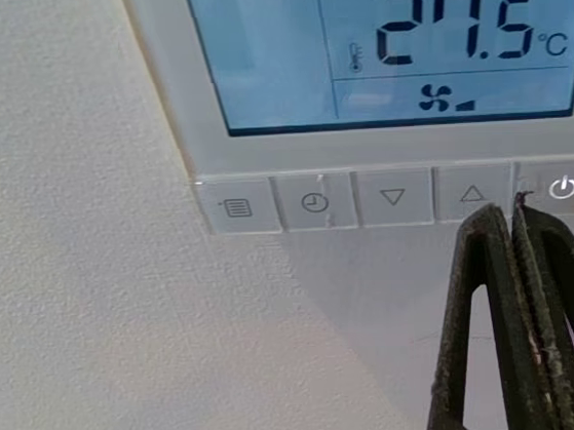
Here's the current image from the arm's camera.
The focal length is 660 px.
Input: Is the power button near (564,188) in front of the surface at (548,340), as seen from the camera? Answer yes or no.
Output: no
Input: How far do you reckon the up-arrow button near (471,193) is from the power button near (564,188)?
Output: approximately 18 mm
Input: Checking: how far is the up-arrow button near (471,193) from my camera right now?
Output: approximately 125 mm
